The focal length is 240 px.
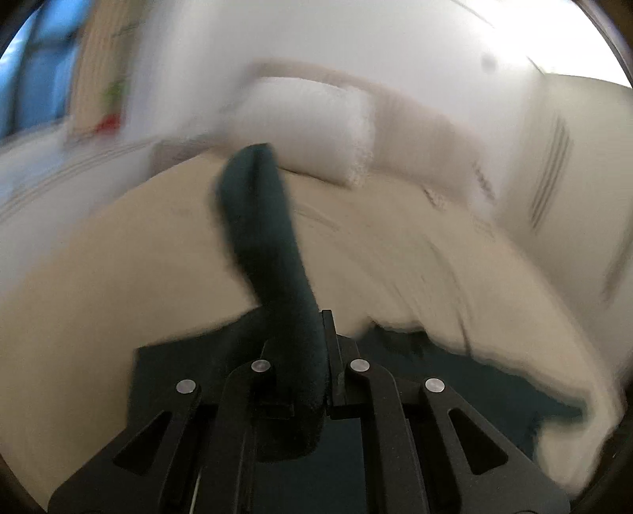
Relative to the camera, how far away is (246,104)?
0.755 metres

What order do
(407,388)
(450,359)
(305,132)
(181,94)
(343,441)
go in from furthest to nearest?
(181,94) > (305,132) > (450,359) > (343,441) > (407,388)

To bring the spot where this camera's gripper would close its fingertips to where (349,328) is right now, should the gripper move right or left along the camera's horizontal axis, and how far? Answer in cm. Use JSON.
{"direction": "right", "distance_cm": 4.9}

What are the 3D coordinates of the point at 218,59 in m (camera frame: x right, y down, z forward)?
(-0.670, -1.398, 1.218)

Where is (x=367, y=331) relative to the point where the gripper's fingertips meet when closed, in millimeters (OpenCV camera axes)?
(76, 72, 190)

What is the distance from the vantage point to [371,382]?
70 mm

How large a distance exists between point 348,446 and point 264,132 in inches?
35.98

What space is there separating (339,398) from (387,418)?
0.72 inches

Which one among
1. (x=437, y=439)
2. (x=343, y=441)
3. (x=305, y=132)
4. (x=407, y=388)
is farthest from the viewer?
(x=305, y=132)

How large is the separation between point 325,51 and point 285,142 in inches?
41.85

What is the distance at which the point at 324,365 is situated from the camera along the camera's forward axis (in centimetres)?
7.9

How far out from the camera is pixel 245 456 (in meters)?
0.043

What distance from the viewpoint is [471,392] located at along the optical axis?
25.2 centimetres

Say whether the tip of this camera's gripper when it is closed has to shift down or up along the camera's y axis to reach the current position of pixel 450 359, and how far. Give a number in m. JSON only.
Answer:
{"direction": "down", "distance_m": 0.126}

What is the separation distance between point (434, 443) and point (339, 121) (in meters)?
0.904

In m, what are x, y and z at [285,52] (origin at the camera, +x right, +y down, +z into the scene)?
(-0.184, -1.370, 1.220)

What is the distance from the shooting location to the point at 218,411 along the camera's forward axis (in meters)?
0.055

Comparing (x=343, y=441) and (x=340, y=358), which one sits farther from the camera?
(x=343, y=441)

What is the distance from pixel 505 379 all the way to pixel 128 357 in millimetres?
540

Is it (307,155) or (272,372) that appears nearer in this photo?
(272,372)

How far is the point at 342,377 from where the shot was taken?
0.076m

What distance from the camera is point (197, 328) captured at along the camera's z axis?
0.816 ft

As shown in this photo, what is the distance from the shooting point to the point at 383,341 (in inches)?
12.27

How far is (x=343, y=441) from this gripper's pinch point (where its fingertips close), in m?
0.148

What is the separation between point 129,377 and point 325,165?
0.853 meters

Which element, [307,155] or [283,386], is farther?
[307,155]

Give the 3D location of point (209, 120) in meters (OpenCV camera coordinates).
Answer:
(-0.724, -0.944, 1.414)
